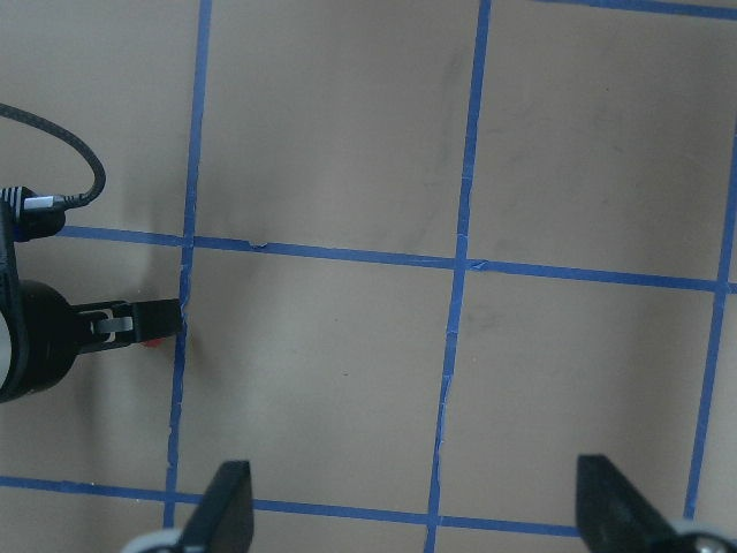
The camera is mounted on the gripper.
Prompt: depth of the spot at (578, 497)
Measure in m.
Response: Around 0.145 metres.

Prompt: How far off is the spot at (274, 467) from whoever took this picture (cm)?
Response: Its depth is about 49.0 centimetres.

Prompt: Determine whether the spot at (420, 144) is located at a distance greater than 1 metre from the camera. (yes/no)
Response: no

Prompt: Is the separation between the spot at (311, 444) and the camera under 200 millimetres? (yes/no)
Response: no

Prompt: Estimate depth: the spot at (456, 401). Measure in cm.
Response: 48.5 centimetres.

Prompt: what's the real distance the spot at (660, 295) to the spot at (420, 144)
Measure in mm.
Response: 252 millimetres

